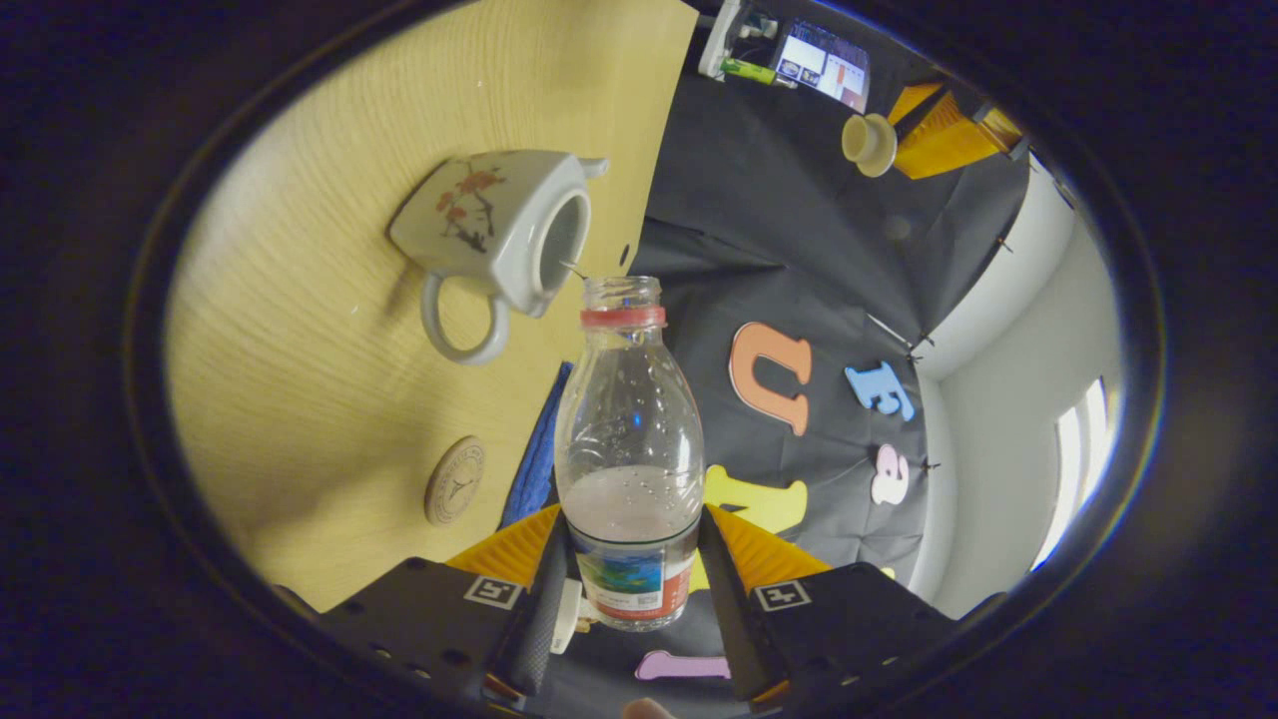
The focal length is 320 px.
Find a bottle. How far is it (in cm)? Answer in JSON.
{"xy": [627, 422], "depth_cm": 10.4}
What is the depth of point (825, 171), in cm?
77.3
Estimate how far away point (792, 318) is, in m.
1.095
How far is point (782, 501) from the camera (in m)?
0.700
